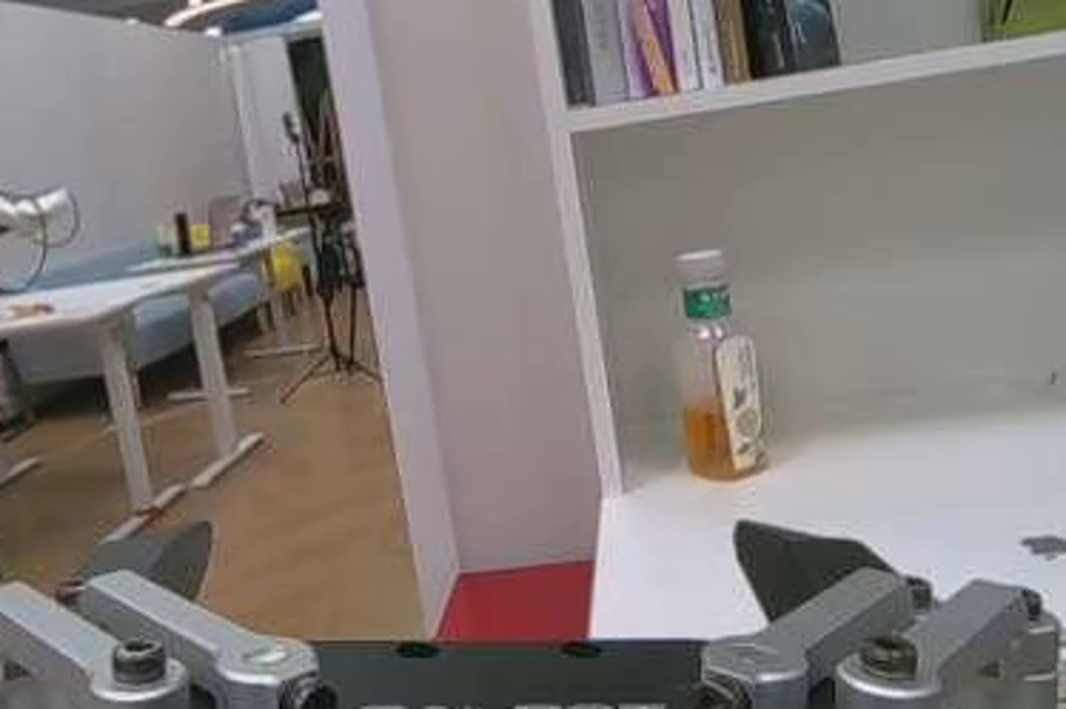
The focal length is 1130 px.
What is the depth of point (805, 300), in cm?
118.4
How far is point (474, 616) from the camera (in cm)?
117.8
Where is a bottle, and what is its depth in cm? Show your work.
Pixel: (719, 382)
Endpoints: (708, 250), (728, 480)
Apparent size = sqrt((728 - 708)^2 + (480 - 250)^2) = 231 px
Physical size: about 20.6 cm
Depth = focal length * physical size / apparent size = 1130 * 20.6 / 231 = 100.8 cm
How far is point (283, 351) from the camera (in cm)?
630.4
